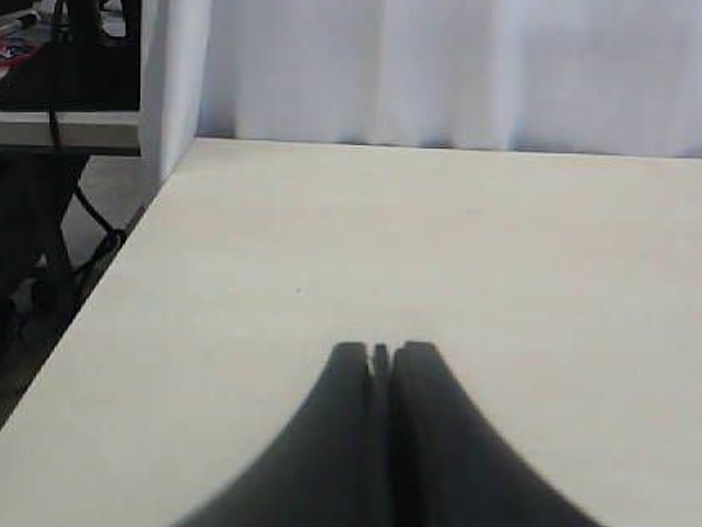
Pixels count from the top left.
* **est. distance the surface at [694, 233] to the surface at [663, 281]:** 0.075 meters.
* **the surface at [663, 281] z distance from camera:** 0.513 meters.
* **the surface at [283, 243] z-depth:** 0.568 meters.
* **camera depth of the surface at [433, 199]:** 0.620 meters.
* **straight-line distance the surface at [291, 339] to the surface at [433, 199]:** 0.199 meters.
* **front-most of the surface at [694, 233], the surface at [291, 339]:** The surface at [291, 339].
